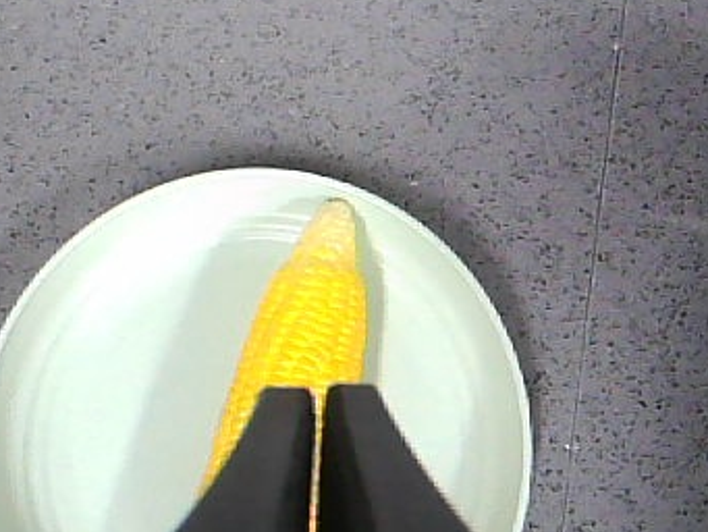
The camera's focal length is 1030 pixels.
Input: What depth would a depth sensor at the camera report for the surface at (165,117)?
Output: Around 424 mm
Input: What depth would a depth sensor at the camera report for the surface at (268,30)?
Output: Around 438 mm
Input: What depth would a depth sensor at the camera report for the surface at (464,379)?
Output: Around 386 mm
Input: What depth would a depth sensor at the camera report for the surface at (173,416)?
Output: Around 384 mm
